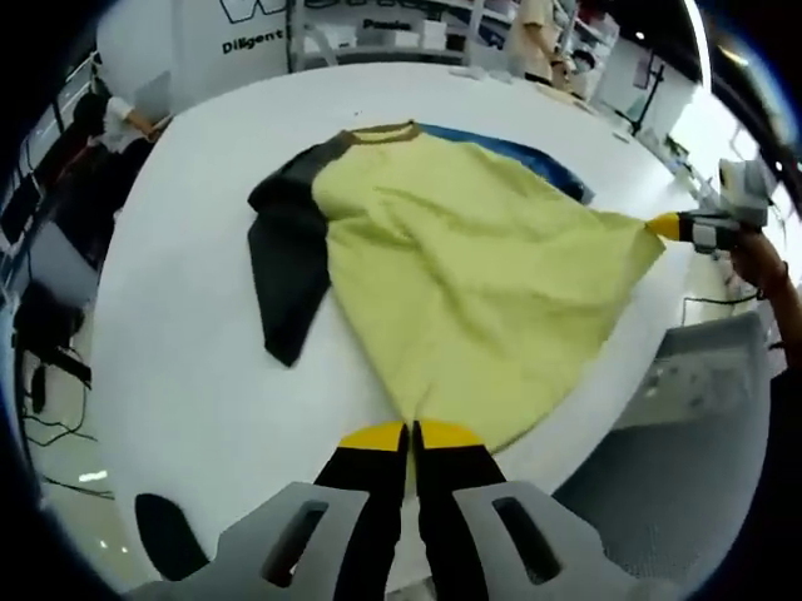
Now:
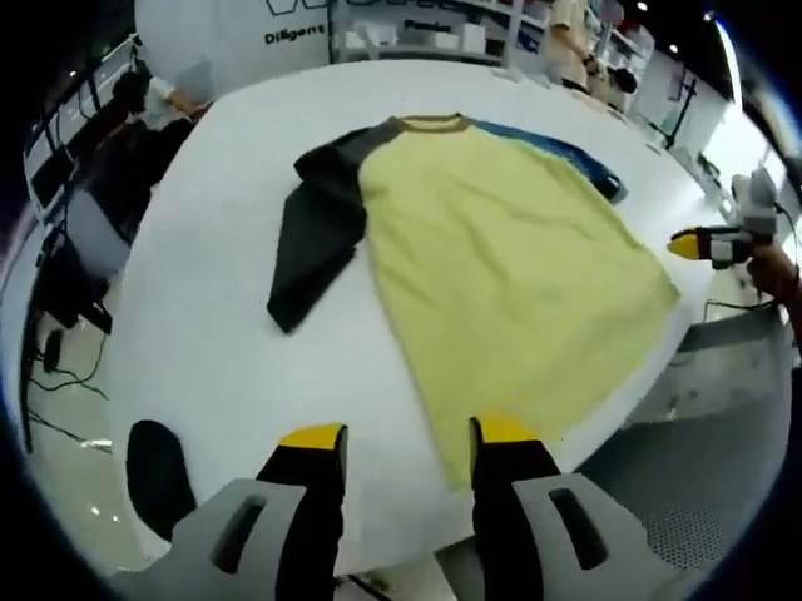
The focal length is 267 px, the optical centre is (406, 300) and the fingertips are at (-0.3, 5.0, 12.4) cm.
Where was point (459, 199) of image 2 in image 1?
[411, 213]
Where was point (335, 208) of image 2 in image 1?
[296, 233]
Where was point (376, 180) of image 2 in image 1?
[329, 200]
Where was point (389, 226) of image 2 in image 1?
[347, 246]
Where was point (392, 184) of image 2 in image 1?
[345, 202]
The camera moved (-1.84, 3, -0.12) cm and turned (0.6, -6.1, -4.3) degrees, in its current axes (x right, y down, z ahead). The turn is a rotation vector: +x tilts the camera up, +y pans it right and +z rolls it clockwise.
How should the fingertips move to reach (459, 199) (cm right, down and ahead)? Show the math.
Match in image 1: (411, 213)
Lens distortion: too large to triangulate
Depth by eye ≈ 24.9 cm
Right of the camera ≈ 5.3 cm
Down from the camera ≈ -10.0 cm
From the fingertips = (right, down, depth) − fingertips = (5.3, -10.0, 24.9) − (-0.3, 5.0, 12.4) = (5.6, -15.0, 12.5) cm
Between the fingers? no
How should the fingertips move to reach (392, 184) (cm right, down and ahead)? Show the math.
Match in image 1: (345, 202)
Lens distortion: too large to triangulate
Depth by eye ≈ 23.6 cm
Right of the camera ≈ -1.3 cm
Down from the camera ≈ -10.9 cm
From the fingertips = (right, down, depth) − fingertips = (-1.3, -10.9, 23.6) − (-0.3, 5.0, 12.4) = (-1.0, -15.9, 11.2) cm
Between the fingers? no
